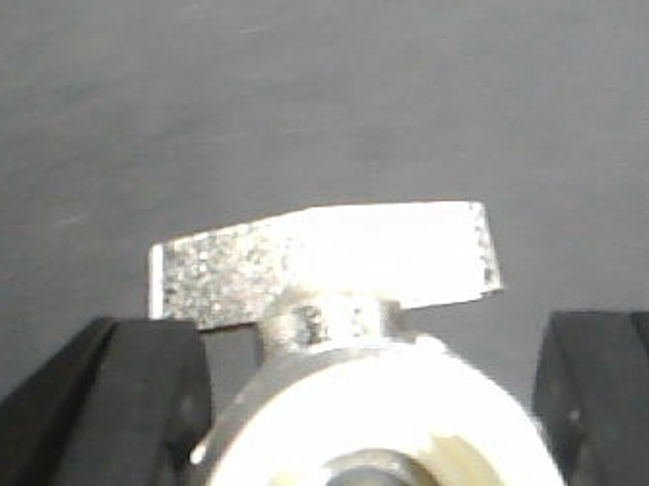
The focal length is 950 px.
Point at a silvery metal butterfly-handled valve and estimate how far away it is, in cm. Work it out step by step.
Pixel: (411, 481)
Edge pixels: (192, 456), (510, 398)
Apparent span = sqrt((510 - 192)**2 + (456 - 398)**2) = 323 px
True span ~ 3.4 cm
Distance from the camera = focal length * true span / apparent span = 950 * 3.4 / 323 = 10.0 cm
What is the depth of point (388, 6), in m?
0.50
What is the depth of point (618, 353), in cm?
10.2
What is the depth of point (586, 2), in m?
0.51
